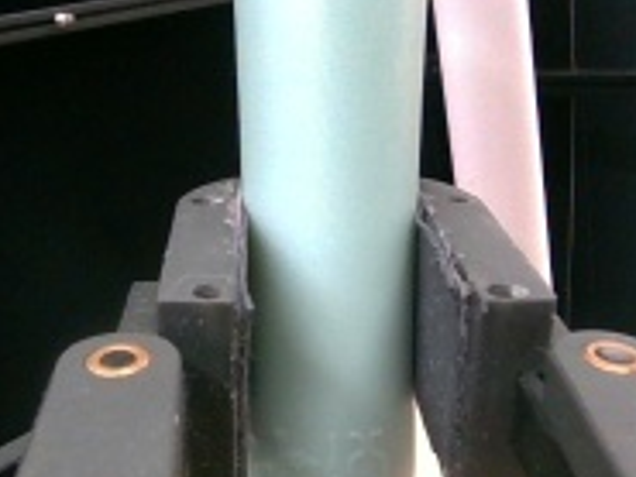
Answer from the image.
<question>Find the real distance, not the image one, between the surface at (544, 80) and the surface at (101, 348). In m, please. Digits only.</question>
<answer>1.272</answer>
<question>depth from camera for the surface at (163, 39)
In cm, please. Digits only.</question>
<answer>119.5</answer>
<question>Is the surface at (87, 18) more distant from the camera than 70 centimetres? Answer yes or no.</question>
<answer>yes</answer>
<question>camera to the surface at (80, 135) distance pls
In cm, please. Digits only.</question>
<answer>114.8</answer>
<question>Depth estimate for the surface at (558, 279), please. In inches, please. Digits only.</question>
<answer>58.4</answer>
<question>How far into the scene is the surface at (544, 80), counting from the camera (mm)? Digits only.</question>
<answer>1250</answer>
